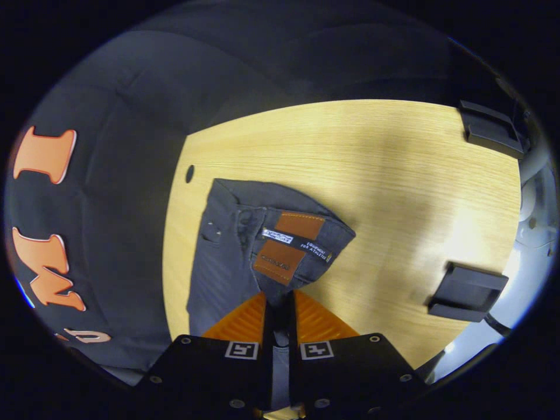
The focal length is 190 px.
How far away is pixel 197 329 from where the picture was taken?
267 mm

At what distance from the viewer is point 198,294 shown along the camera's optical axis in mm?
277

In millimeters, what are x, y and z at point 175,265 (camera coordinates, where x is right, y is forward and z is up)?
(-237, 357, -142)

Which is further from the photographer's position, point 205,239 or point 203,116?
point 203,116

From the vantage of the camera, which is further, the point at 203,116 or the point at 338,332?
the point at 203,116

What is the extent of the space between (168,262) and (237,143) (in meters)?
0.356

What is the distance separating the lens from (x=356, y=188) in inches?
5.96

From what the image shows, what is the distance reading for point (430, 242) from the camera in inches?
4.16

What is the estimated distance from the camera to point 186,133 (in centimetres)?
36.0

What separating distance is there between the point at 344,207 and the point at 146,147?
1.272ft

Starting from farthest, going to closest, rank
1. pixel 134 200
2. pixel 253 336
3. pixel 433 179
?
pixel 134 200, pixel 433 179, pixel 253 336

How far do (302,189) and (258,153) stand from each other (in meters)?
0.093

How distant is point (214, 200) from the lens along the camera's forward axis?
272 millimetres

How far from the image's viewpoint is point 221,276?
23.3 centimetres

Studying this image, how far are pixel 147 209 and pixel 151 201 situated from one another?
2.3 cm

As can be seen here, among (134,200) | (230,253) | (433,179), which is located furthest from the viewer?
(134,200)

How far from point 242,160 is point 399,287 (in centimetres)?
25.2

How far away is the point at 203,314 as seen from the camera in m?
0.255

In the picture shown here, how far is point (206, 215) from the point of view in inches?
11.13

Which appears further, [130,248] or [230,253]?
[130,248]

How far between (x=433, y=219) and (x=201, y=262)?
12.33 inches

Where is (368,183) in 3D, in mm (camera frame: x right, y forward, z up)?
(76, 145, 26)

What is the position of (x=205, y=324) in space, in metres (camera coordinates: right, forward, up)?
(-0.131, 0.249, -0.226)
